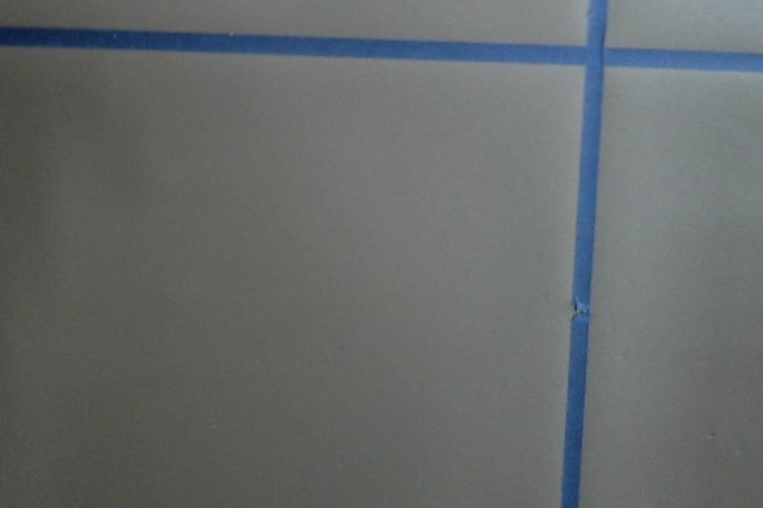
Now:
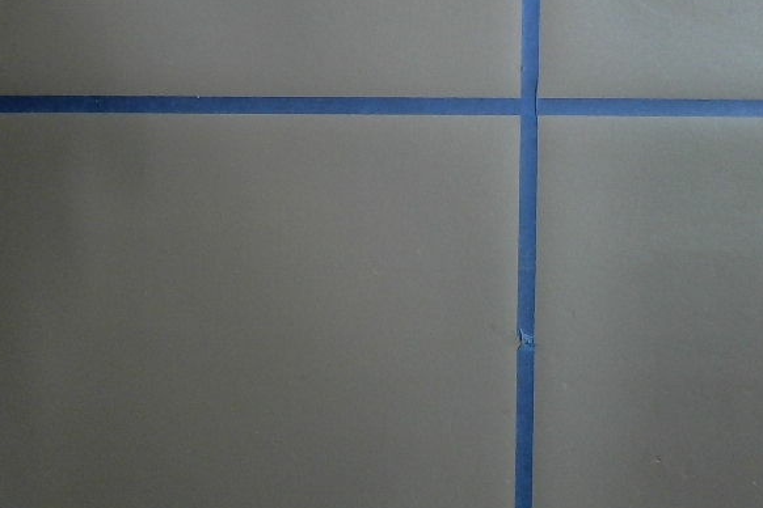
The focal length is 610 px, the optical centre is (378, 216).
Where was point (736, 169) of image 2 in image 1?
out of view
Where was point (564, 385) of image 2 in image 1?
[619, 357]
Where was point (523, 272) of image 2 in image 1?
[581, 237]
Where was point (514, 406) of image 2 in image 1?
[565, 379]
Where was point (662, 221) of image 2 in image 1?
[730, 186]
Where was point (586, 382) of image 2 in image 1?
[642, 355]
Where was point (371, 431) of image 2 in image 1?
[413, 404]
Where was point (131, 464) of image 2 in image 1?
[151, 437]
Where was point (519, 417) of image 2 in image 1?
[571, 390]
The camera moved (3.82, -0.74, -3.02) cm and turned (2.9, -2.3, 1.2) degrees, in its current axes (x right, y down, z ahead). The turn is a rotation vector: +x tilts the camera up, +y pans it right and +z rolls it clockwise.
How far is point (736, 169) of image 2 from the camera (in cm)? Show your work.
In image 1: out of view, so can't triangulate
Depth by eye ≈ 34.5 cm
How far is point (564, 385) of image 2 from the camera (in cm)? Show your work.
In image 1: (619, 357)
Lens distortion: small
Corrected for the turn = (619, 357) rotated by (-2.9, 2.3, -1.2) degrees = (655, 387)
Disparity in x = 655 - 564 = 91 px
Pixels from centre = 655 - 378 = 277 px
Depth = (focal length · move right - pixels from centre · move ahead) / disparity = (610 · 3.82 - 277 · (-3.02)) / 91 = (2330.2 - (-836.54)) / 91 = 3166.74 / 91 = 34.8 cm
